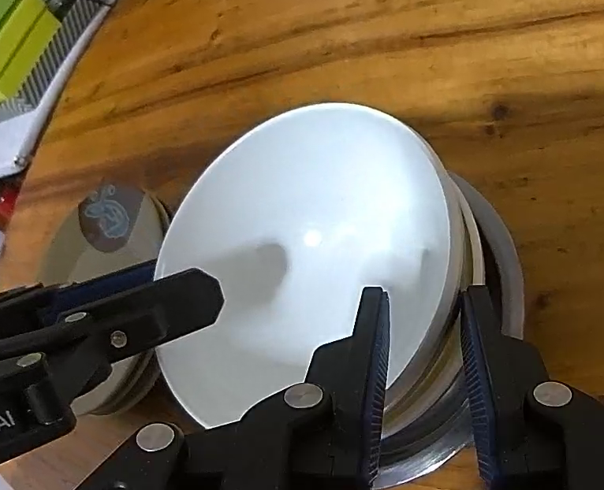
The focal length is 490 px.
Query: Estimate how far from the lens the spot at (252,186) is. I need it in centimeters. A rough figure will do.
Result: About 18 cm
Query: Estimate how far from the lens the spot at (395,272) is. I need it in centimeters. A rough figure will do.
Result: About 16 cm
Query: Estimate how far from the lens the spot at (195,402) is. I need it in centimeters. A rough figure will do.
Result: About 15 cm
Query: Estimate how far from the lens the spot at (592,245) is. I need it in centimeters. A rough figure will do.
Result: About 17 cm
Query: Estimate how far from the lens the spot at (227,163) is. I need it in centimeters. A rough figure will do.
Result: About 18 cm
